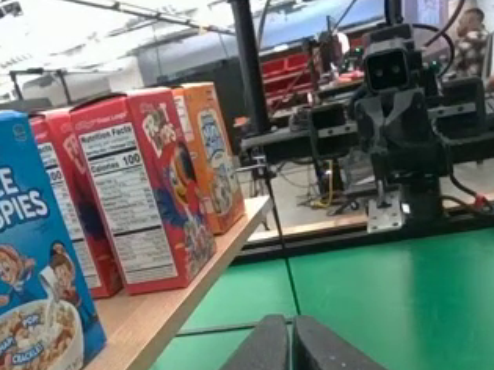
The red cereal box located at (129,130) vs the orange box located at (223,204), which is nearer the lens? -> red cereal box
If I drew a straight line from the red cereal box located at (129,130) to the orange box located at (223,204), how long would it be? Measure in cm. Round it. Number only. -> 15
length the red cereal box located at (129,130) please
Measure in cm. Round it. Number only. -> 12
